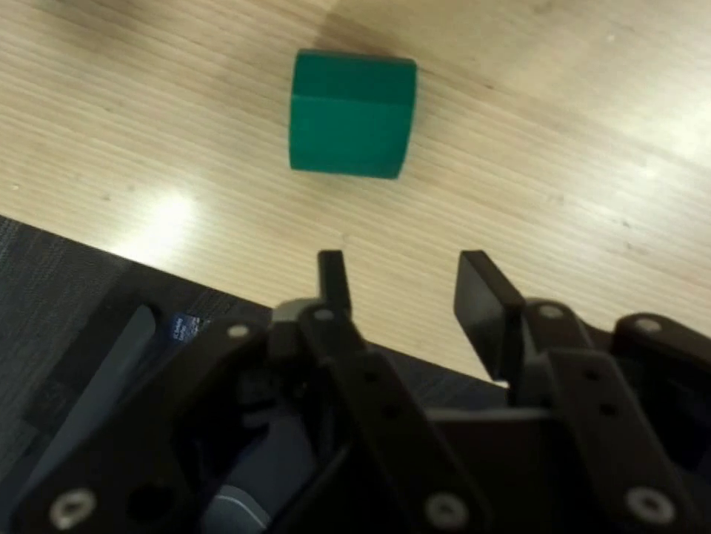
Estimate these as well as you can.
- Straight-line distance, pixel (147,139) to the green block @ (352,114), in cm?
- 9.3 cm
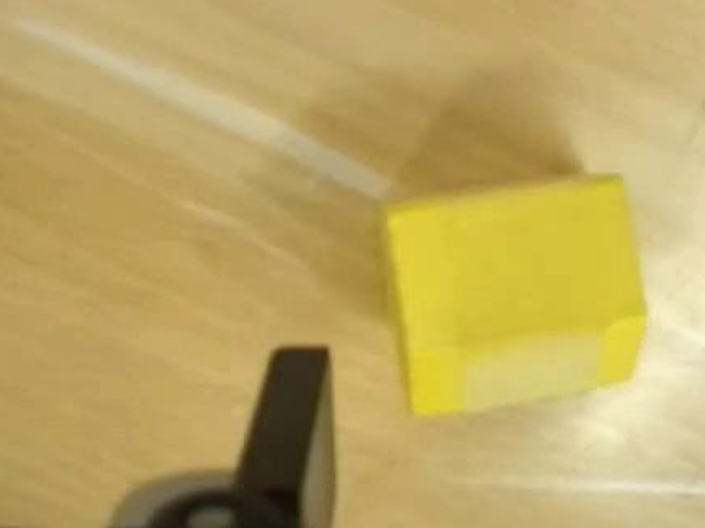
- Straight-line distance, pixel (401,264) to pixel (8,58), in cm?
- 7.5 cm
